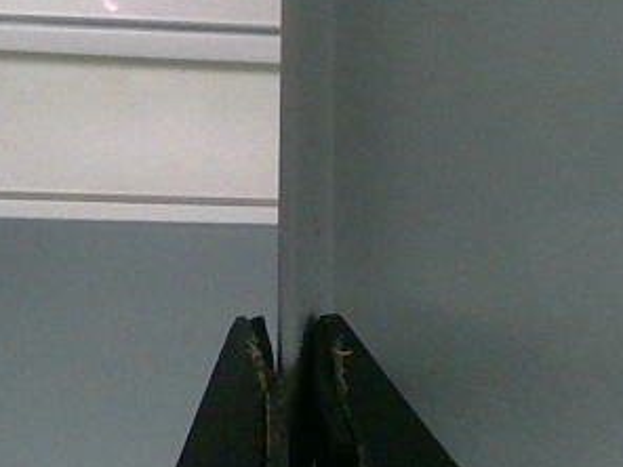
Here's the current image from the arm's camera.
The Euclidean distance from the surface at [99, 28] to the surface at [81, 120] measures 249 mm.
The Euclidean distance from the surface at [293, 211] to the surface at [236, 335] measures 16 mm.
The Euclidean distance from the surface at [544, 179] to the surface at [403, 358] measures 31 mm.
